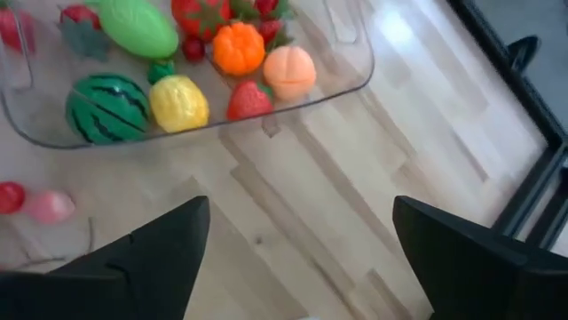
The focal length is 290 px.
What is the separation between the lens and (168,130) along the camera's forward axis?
250 millimetres

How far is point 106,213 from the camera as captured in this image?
0.256m

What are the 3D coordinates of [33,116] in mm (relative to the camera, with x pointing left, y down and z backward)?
(220, -38, -252)

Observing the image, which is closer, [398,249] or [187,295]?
[187,295]

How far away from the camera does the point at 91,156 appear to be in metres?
0.260

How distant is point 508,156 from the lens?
0.421 metres

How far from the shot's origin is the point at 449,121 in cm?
39.7

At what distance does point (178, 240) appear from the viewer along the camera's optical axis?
0.079 m

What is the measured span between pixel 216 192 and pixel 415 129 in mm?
265

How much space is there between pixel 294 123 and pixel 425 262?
0.822 ft

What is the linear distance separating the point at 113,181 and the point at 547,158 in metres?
0.578

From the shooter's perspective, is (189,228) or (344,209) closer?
(189,228)

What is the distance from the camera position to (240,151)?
0.302 meters

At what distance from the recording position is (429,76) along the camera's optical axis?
0.400 m

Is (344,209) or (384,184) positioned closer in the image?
(344,209)

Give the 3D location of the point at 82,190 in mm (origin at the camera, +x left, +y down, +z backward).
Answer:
(178, 27, -254)

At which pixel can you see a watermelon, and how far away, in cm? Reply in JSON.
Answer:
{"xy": [106, 106], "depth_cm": 21.5}

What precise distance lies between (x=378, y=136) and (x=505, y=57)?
0.258 meters
